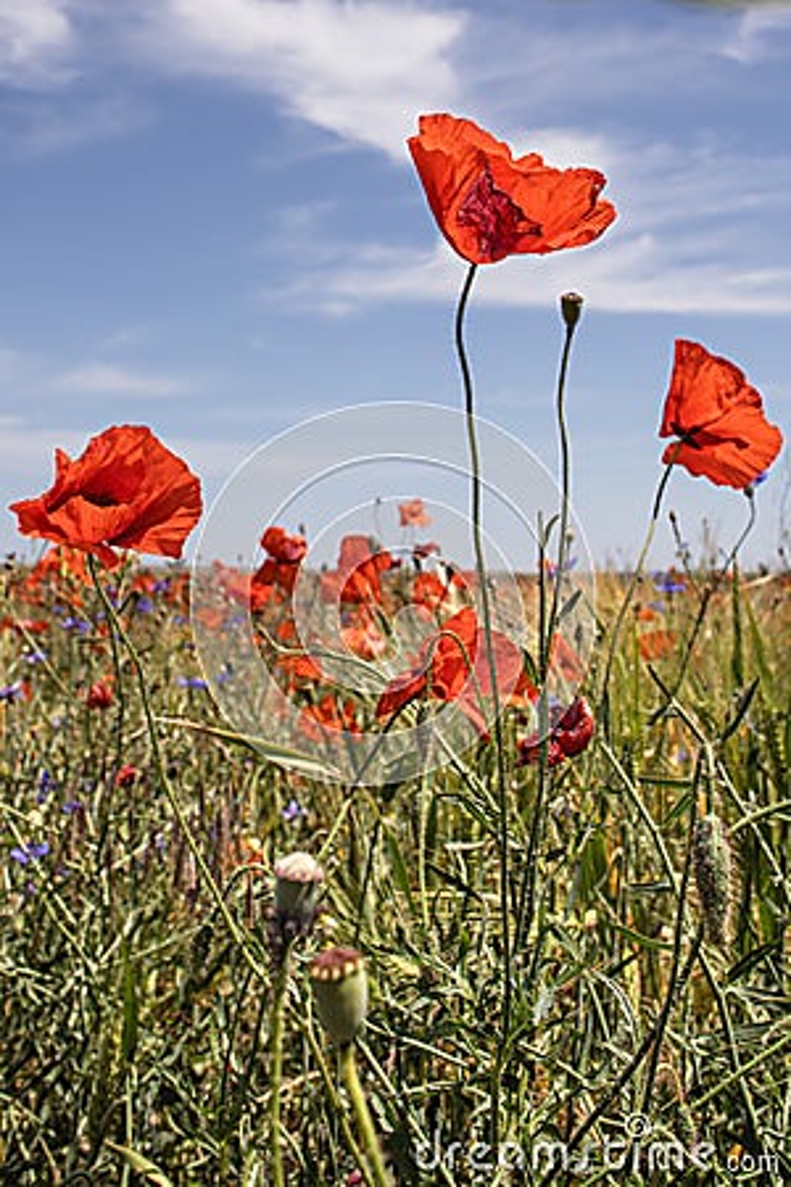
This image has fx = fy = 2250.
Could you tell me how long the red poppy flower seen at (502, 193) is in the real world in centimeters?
Looks like 7.4 centimetres.

